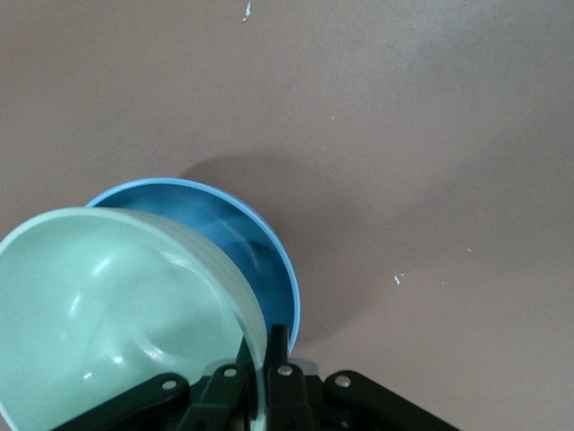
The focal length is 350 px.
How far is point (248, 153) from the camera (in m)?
0.209
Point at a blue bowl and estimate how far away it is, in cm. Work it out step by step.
Pixel: (198, 206)
Edges: (133, 181), (300, 299)
Size in the image = √((300 − 133)² + (299 − 181)²) = 204 px
Physical size ≈ 11.3 cm
Depth = focal length × physical size / size in the image = 350 × 11.3 / 204 = 19.4 cm
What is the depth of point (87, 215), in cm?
12.9
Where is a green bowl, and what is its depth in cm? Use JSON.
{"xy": [118, 298], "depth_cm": 18.3}
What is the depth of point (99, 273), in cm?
17.4
